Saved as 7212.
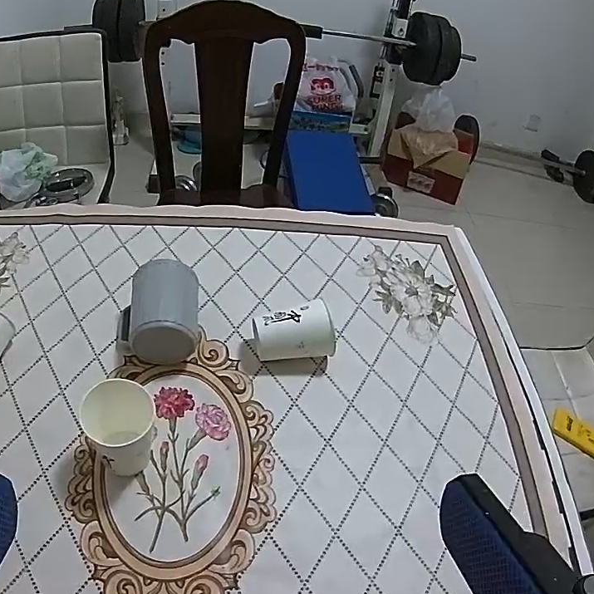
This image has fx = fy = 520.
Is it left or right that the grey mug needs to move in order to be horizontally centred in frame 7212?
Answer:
right
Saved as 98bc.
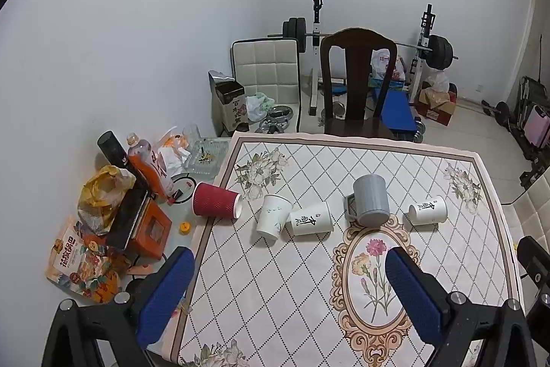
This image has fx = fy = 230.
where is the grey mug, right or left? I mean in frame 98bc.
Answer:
right
